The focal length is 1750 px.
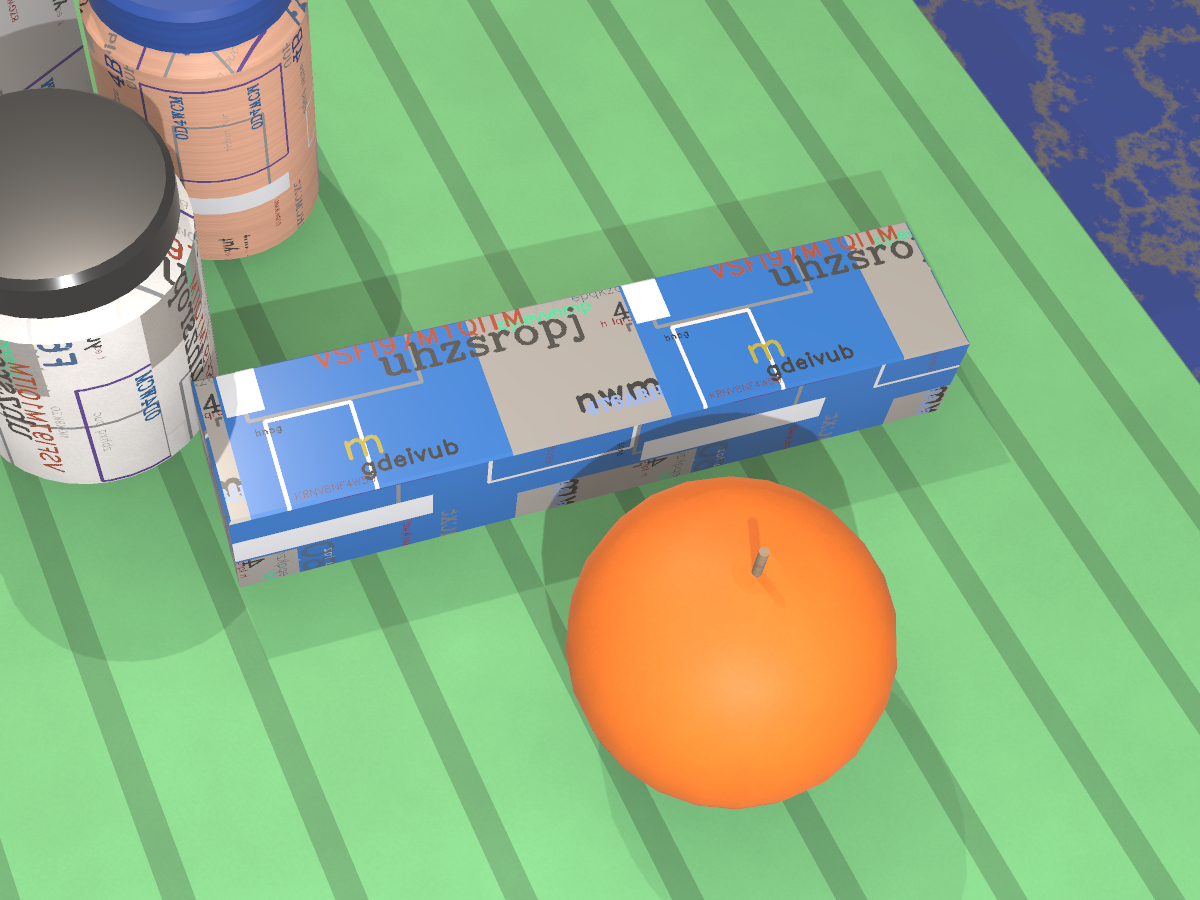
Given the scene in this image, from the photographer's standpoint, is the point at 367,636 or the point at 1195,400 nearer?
the point at 367,636

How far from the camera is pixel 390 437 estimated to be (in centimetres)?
46.2

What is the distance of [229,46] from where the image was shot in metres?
0.455

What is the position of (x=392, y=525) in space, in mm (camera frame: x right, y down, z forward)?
(-56, 20, 475)

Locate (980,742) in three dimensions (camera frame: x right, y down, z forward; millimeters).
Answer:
(103, 79, 474)

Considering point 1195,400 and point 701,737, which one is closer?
point 701,737

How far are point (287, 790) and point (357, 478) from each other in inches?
3.22

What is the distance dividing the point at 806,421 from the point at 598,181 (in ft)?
0.372

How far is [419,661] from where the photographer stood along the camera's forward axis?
0.471 meters

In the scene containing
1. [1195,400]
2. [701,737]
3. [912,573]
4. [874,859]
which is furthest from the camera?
[1195,400]

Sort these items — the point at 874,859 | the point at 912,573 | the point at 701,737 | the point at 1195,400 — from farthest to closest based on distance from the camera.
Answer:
the point at 1195,400
the point at 912,573
the point at 874,859
the point at 701,737

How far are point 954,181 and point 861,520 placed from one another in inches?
5.32

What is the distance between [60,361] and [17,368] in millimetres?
12

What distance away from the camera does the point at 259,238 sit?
1.711ft

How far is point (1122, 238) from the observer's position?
61.13 inches

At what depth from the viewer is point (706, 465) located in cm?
50.7

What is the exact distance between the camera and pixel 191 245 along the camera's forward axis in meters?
0.443

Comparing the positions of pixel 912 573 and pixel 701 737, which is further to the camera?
pixel 912 573

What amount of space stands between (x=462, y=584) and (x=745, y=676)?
110 mm

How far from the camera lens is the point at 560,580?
1.598ft

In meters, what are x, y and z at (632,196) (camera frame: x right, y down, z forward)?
(0.010, -0.081, 0.560)

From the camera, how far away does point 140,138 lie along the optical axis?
1.422 ft

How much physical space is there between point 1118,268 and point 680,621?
1228 mm
